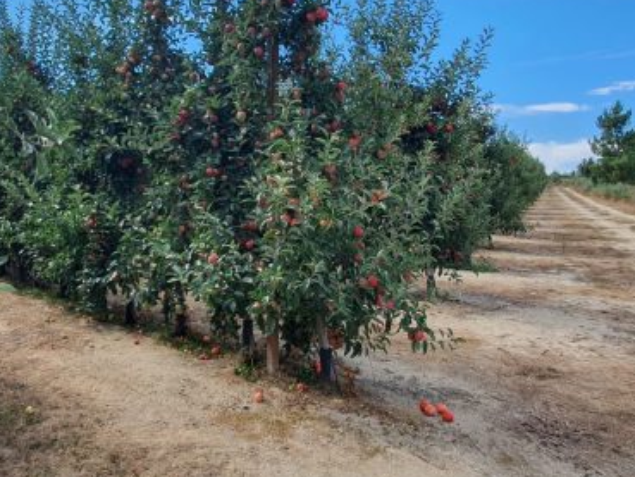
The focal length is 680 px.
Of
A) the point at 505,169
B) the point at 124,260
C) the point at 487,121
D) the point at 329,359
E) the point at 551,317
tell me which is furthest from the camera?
the point at 505,169

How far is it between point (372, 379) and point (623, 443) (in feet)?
6.70

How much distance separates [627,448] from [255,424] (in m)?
2.72

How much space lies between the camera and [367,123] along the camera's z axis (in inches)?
266

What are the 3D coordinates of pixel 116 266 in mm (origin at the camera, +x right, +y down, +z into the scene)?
(-2095, 283, 6987)

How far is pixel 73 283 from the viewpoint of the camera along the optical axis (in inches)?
322

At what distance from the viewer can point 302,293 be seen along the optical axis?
16.5 feet

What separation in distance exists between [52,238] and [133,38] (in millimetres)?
2490

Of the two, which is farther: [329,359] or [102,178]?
[102,178]

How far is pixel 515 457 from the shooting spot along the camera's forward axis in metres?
4.83

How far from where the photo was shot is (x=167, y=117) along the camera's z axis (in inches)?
257

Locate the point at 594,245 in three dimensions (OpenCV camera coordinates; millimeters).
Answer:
(8694, 195, 22260)

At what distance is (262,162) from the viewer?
5699 millimetres

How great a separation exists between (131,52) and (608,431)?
220 inches

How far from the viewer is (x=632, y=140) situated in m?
82.1

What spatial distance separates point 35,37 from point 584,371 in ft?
28.3

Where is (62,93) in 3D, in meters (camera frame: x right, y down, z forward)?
(-3.26, -1.85, 8.51)

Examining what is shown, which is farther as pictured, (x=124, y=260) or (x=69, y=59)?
(x=69, y=59)

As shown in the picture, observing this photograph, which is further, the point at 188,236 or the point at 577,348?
the point at 577,348

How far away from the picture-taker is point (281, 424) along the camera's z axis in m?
4.89

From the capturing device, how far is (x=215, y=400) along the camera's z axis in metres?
5.32

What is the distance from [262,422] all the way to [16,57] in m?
7.71

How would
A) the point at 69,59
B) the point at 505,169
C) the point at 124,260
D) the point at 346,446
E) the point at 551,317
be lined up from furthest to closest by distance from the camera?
the point at 505,169, the point at 551,317, the point at 69,59, the point at 124,260, the point at 346,446
